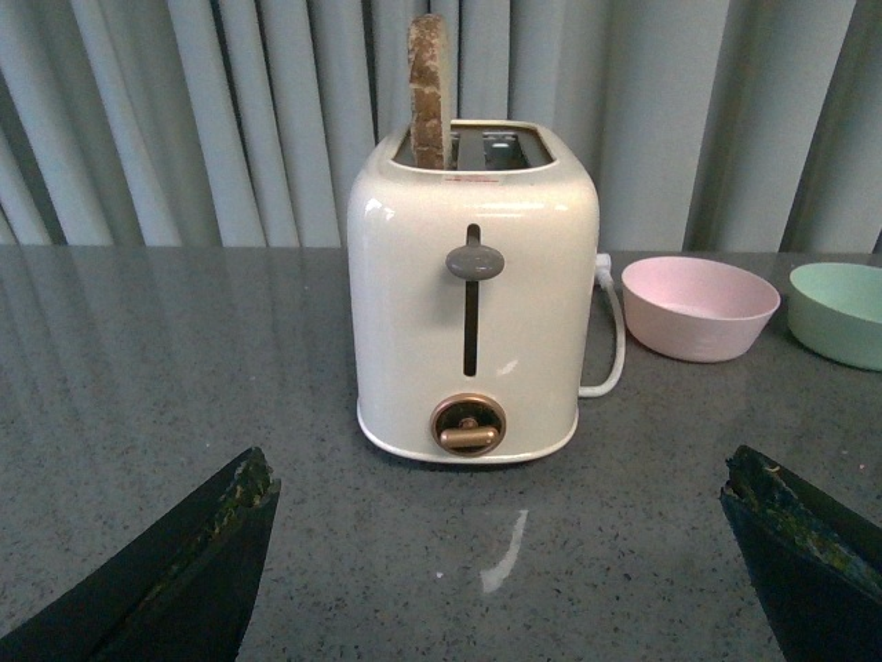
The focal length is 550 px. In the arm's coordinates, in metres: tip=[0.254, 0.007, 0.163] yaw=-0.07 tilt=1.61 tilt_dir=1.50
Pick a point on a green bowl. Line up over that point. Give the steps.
Green bowl: pixel (834, 316)
Where the gripper would land: below the picture
Error right in the picture: about 0.281 m
Error up in the picture: about 0.277 m
Picture right, in the arm's axes = (cos(yaw), sin(yaw)) = (cos(-0.07), sin(-0.07)) = (0.998, -0.070)
Picture up, in the arm's axes = (-sin(yaw), cos(yaw)) = (0.070, 0.998)
Move = error right * picture right + error up * picture up = 0.281 * (0.998, -0.070) + 0.277 * (0.070, 0.998) = (0.300, 0.257) m
Target = tip + move = (0.254, 0.007) + (0.300, 0.257) = (0.554, 0.264) m
Distance to move = sqrt(0.300^2 + 0.257^2) = 0.395 m
Lined up to begin with (within 0.02 m)? 0.395 >= 0.02, so no
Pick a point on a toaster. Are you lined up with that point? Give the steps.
Toaster: pixel (473, 254)
Where the gripper would land: below the picture
Error right in the picture: about 0.005 m
Error up in the picture: about 0.134 m
Picture right, in the arm's axes = (cos(yaw), sin(yaw)) = (cos(-0.07), sin(-0.07)) = (0.998, -0.070)
Picture up, in the arm's axes = (-sin(yaw), cos(yaw)) = (0.070, 0.998)
Move = error right * picture right + error up * picture up = 0.005 * (0.998, -0.070) + 0.134 * (0.070, 0.998) = (0.014, 0.133) m
Target = tip + move = (0.254, 0.007) + (0.014, 0.133) = (0.268, 0.140) m
Distance to move = sqrt(0.014^2 + 0.133^2) = 0.134 m
Lined up (within 0.02 m)? 0.134 >= 0.02, so no
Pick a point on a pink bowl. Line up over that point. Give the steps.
Pink bowl: pixel (696, 324)
Where the gripper would land: below the picture
Error right in the picture: about 0.177 m
Error up in the picture: about 0.269 m
Picture right, in the arm's axes = (cos(yaw), sin(yaw)) = (cos(-0.07), sin(-0.07)) = (0.998, -0.070)
Picture up, in the arm's axes = (-sin(yaw), cos(yaw)) = (0.070, 0.998)
Move = error right * picture right + error up * picture up = 0.177 * (0.998, -0.070) + 0.269 * (0.070, 0.998) = (0.195, 0.256) m
Target = tip + move = (0.254, 0.007) + (0.195, 0.256) = (0.449, 0.263) m
Distance to move = sqrt(0.195^2 + 0.256^2) = 0.322 m
Lined up to begin with (within 0.02 m)? 0.322 >= 0.02, so no
